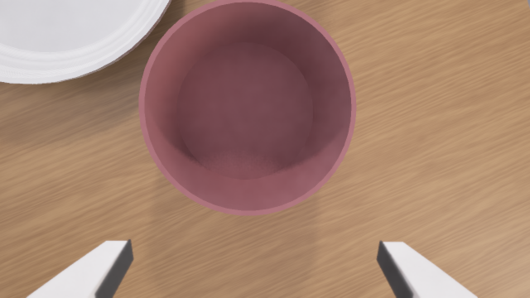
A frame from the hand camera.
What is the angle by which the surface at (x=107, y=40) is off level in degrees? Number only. 25
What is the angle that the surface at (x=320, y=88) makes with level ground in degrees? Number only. 79
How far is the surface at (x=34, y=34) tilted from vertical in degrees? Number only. 90
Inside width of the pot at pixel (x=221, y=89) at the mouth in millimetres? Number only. 118
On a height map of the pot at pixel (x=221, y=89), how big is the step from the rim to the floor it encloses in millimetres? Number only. 61
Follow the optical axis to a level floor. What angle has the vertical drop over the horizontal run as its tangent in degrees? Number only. 82
